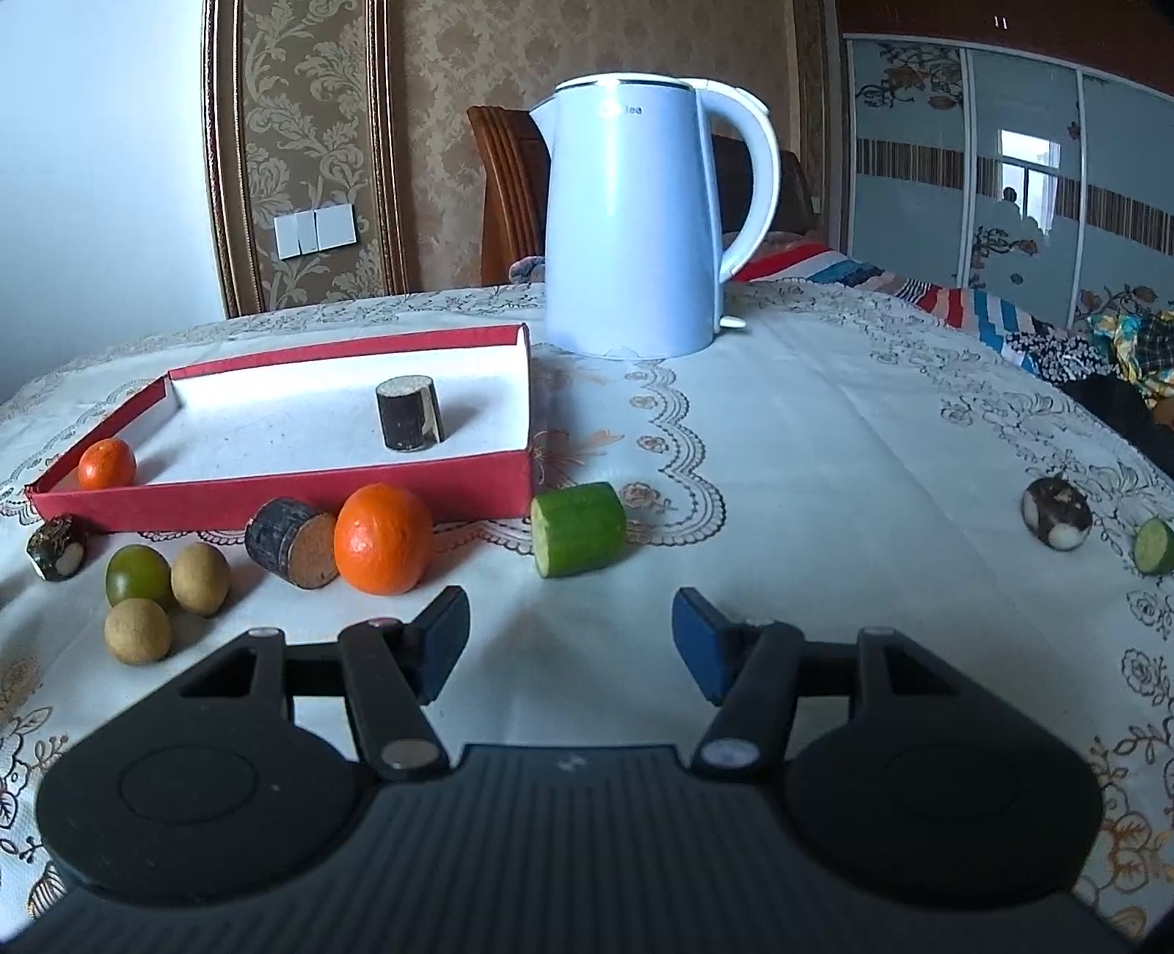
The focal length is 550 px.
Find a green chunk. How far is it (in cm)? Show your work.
Position in the image: (577, 525)
Edges: (571, 487), (586, 571)
Size in the image = sqrt((586 - 571)^2 + (571 - 487)^2) = 85 px
Physical size: about 3.2 cm
Distance from the camera = focal length * physical size / size in the image = 550 * 3.2 / 85 = 20.7 cm
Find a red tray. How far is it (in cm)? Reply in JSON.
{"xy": [230, 435], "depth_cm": 33.8}
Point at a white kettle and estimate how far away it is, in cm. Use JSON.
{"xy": [637, 266], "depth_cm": 41.1}
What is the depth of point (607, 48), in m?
1.36
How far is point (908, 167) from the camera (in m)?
2.59
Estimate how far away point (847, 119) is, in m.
2.68
